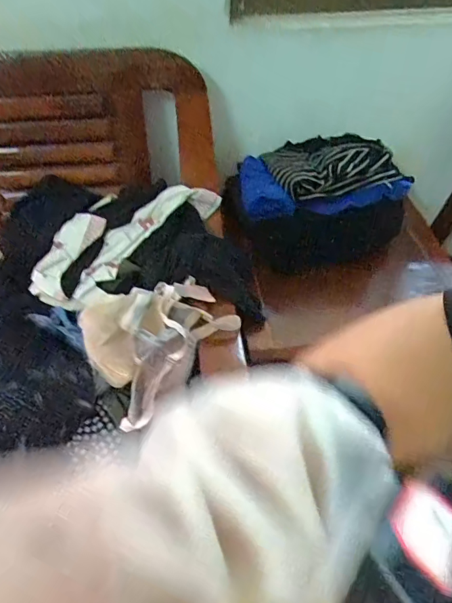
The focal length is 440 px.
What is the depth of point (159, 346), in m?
0.670
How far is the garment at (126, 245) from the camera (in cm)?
85.3
